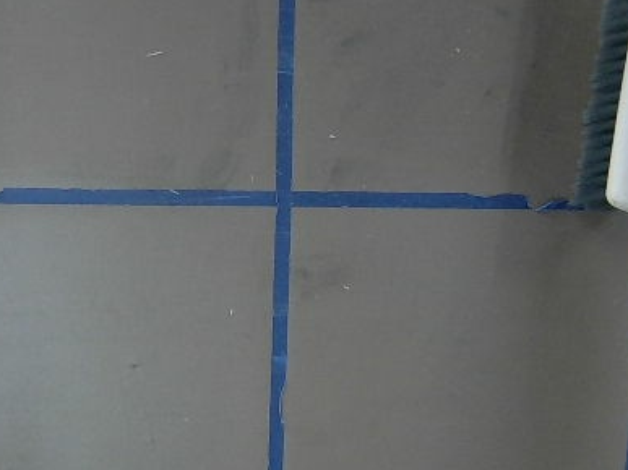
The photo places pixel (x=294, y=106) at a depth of 47cm.
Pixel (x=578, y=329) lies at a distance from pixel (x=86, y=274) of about 32cm.
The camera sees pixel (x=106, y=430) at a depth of 48cm.
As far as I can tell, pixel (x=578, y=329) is 50cm from the camera.
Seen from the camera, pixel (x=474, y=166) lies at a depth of 48cm.
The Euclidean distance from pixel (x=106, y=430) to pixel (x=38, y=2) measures 27cm.
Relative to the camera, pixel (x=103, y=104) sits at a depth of 45cm.
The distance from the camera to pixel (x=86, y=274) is 46cm.
